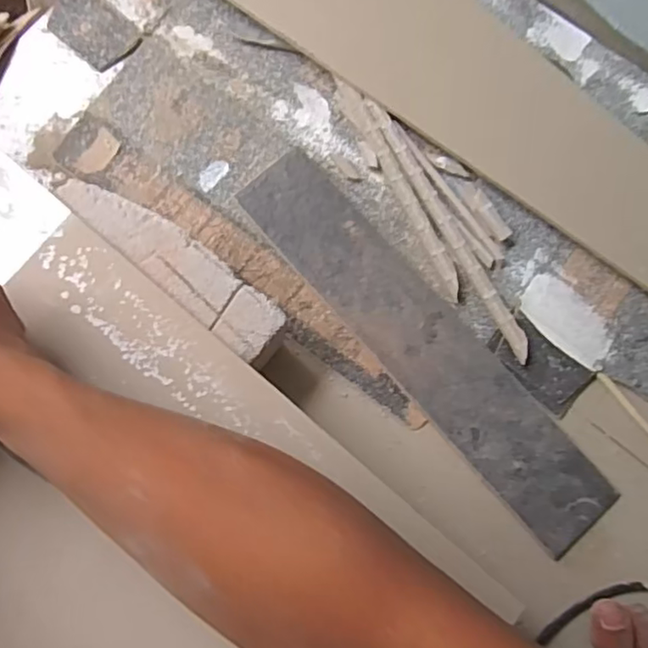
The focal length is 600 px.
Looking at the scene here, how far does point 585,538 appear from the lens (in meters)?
0.489

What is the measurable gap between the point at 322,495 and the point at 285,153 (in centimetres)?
34.8

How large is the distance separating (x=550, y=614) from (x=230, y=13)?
0.580 meters

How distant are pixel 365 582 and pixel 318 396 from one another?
0.271 meters

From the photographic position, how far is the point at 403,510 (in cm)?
41.4

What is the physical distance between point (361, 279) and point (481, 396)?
13.9 cm

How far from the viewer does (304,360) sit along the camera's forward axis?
507mm

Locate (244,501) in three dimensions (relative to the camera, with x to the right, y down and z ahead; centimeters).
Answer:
(-3.4, 7.6, 25.9)

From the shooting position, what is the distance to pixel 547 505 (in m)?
0.486

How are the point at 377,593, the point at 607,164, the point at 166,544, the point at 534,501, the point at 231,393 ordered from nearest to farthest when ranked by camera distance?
the point at 377,593
the point at 166,544
the point at 231,393
the point at 534,501
the point at 607,164

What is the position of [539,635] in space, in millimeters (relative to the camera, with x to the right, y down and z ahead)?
(168, 243, 470)

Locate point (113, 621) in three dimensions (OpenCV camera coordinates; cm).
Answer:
(-15.0, 21.2, 43.0)

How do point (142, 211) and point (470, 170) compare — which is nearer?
point (142, 211)

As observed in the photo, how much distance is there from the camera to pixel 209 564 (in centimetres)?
25.4

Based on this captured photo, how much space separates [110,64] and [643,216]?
0.491 meters

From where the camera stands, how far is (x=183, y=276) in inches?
17.41

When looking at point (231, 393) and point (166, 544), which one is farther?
point (231, 393)

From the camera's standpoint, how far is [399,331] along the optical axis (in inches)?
19.87

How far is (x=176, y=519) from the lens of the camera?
25.8 centimetres

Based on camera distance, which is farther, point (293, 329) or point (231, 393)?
point (293, 329)

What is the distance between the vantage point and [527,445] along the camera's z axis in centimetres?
49.3

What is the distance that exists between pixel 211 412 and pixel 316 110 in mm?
286

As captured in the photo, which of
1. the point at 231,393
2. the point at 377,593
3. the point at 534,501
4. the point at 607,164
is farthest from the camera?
the point at 607,164
